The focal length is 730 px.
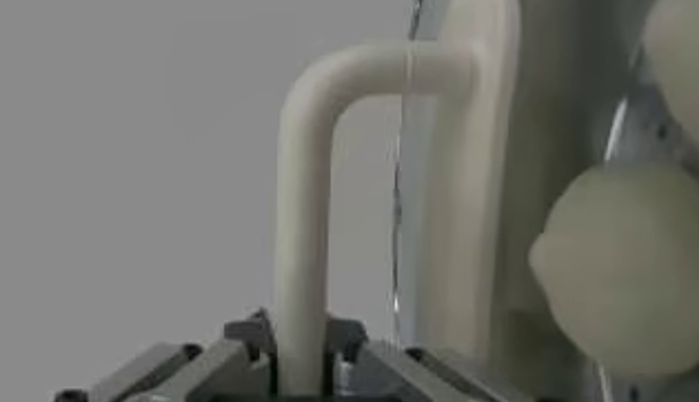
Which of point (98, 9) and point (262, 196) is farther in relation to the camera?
point (262, 196)

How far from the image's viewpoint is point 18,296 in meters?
0.497

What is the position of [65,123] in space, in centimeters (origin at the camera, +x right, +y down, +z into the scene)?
(-19.4, -5.3, 47.8)

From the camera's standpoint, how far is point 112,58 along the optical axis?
47.5cm

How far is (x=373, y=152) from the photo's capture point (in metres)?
0.514

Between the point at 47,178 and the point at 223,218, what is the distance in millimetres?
124

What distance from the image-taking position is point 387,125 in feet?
1.676

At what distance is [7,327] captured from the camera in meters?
0.501

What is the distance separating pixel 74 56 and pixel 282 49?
142 millimetres

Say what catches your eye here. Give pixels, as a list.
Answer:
- lid handle (305, 192)

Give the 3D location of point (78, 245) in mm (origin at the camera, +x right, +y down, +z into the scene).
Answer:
(-190, 31, 496)

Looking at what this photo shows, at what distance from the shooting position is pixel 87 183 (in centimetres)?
48.9

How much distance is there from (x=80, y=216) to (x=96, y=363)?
0.354ft

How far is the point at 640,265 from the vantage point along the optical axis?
255 mm

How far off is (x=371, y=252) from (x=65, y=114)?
0.234 metres

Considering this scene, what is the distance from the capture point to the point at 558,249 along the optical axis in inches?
10.82
